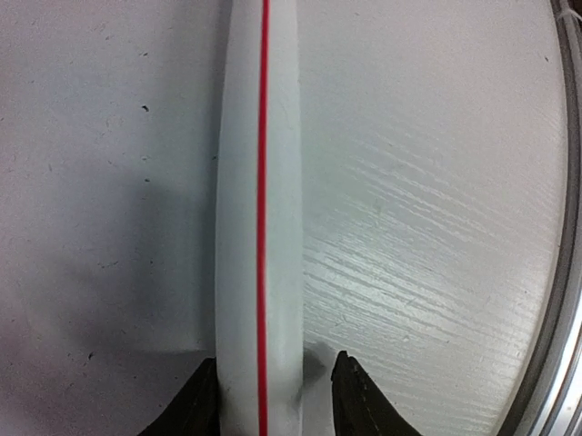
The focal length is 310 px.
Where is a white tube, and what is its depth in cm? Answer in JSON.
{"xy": [237, 345], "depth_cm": 8.4}
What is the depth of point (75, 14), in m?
0.113
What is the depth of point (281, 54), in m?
0.108
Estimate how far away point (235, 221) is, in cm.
9.3
